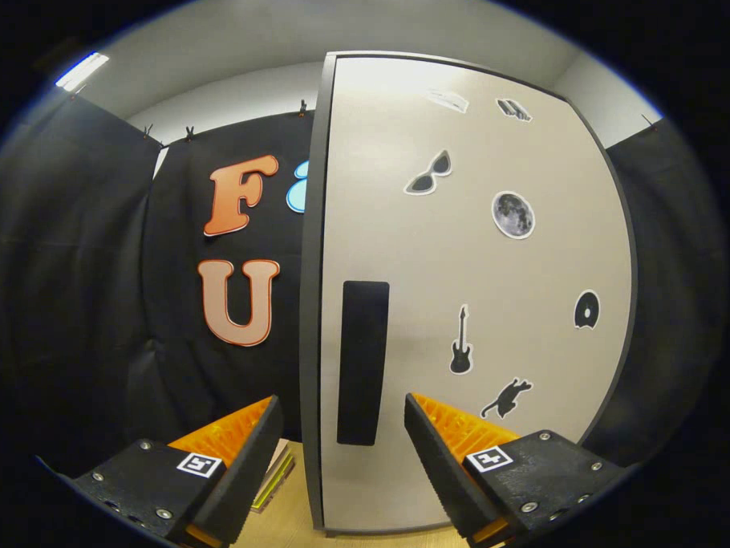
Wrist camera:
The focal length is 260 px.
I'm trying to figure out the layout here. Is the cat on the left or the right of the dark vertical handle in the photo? Right.
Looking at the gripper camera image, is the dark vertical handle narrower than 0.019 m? No.
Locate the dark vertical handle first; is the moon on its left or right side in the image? Right.
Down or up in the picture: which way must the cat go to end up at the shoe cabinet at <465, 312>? Up.
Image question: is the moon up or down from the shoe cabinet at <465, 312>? Up.
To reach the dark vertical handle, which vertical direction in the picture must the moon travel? Down.
